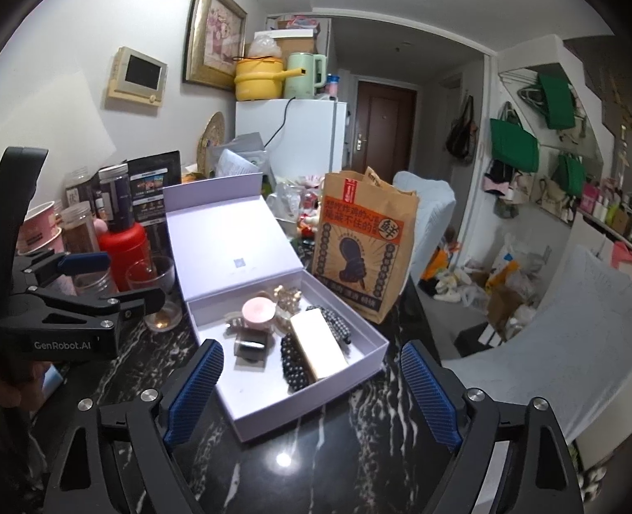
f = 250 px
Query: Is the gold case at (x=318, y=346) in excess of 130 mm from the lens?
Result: yes
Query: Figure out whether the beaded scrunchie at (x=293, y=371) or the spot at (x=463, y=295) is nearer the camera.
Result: the beaded scrunchie at (x=293, y=371)
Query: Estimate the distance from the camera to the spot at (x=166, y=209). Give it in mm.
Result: 456 mm
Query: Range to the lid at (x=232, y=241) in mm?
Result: 463 mm
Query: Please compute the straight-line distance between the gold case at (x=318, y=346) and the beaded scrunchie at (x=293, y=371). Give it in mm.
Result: 47 mm
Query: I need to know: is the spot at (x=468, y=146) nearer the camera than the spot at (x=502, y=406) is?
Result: no
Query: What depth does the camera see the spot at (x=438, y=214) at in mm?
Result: 588 mm
